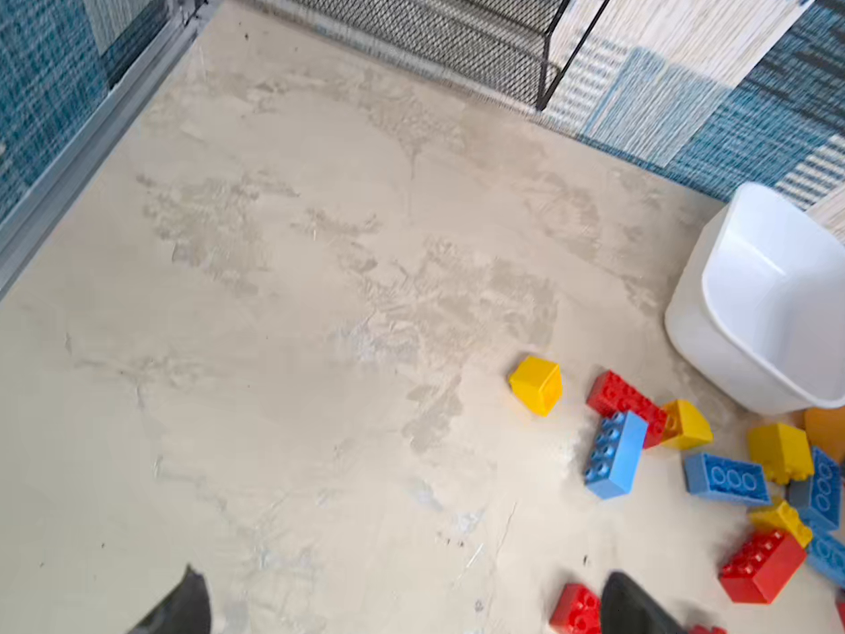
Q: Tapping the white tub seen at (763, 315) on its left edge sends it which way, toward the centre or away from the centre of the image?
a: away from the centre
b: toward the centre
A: a
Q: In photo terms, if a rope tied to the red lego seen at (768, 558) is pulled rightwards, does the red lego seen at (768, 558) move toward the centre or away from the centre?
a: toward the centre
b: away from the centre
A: b
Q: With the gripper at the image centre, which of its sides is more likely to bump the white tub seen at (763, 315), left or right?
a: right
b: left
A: a
